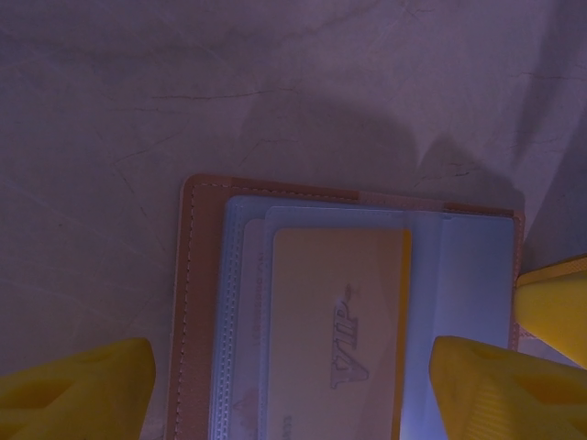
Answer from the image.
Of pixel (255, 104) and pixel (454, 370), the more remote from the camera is pixel (255, 104).
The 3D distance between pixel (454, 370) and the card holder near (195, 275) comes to 3 inches.
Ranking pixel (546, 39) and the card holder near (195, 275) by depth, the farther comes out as pixel (546, 39).
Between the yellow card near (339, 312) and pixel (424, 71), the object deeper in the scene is pixel (424, 71).
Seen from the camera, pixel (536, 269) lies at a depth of 7 inches.
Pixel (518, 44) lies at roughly 6 inches from the camera.
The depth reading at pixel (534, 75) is 7 inches.
